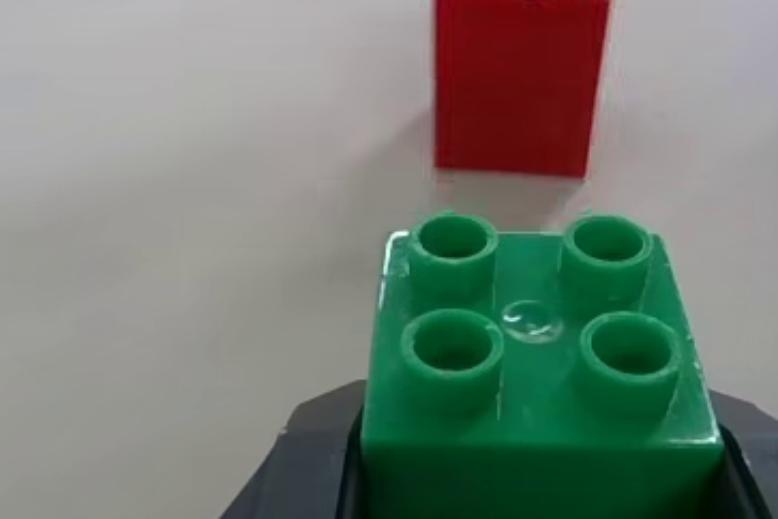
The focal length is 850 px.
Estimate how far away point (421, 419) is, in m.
0.077
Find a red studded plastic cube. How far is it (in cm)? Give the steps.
Pixel: (515, 46)
Endpoints: (432, 40), (606, 44)
Apparent size = sqrt((606 - 432)^2 + (44 - 40)^2) = 174 px
Real size ≈ 3.3 cm
Distance = focal length * real size / apparent size = 850 * 3.3 / 174 = 16.1 cm
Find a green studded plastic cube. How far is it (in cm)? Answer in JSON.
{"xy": [541, 462], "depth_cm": 7.6}
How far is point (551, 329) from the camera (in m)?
0.087
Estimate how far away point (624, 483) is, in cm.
7.7
